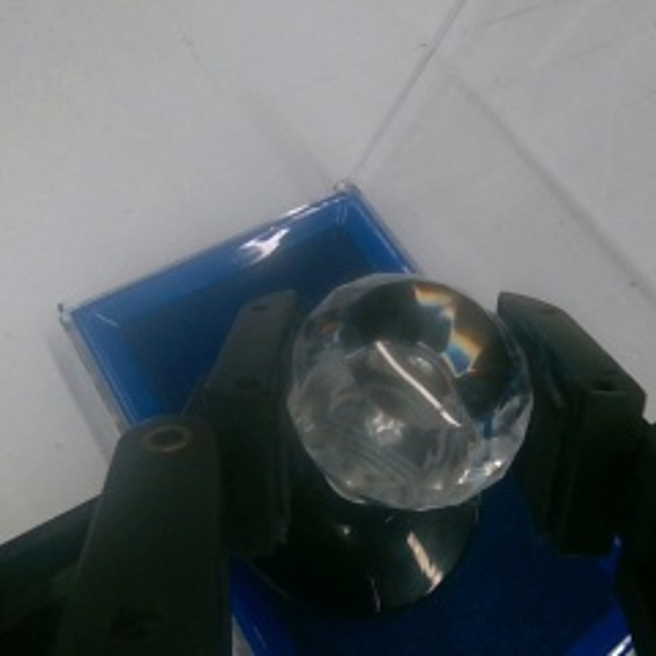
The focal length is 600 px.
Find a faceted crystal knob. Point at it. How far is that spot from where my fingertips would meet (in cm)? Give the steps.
Where the fingertips would meet: at (395, 362), depth: about 11.2 cm
Faceted crystal knob: at (408, 403), depth: about 8.7 cm
Ahead = object depth - fingertip depth = 8.7 - 11.2 = -2.5 cm
Right of the fingertips: about 0.0 cm
Down from the fingertips: about 0.4 cm
Straight-line distance = sqrt(ahead^2 + right^2 + down^2) = sqrt((-2.5)^2 + 0.0^2 + 0.4^2) = 2.5 cm
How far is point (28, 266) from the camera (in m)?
0.163
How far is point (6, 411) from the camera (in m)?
0.146
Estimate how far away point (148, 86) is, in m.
0.199
